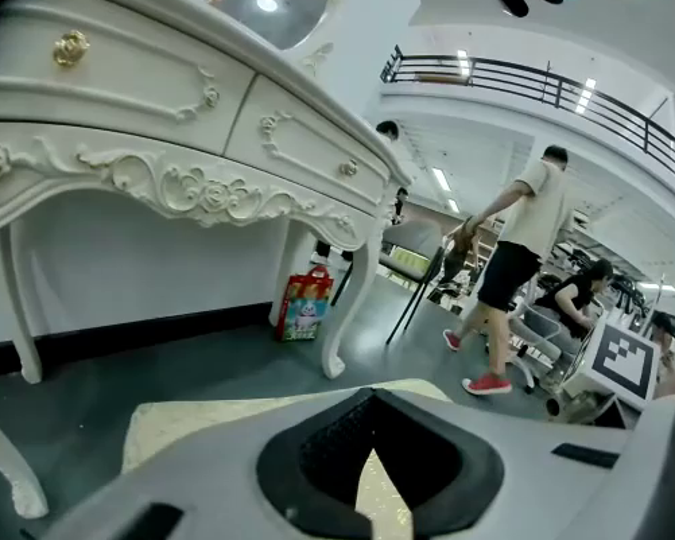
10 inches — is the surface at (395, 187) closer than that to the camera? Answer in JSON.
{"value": false}
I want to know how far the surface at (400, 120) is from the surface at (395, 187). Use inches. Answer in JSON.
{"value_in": 128.6}
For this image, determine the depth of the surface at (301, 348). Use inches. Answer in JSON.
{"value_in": 33.8}
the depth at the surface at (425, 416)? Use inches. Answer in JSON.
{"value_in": 2.6}
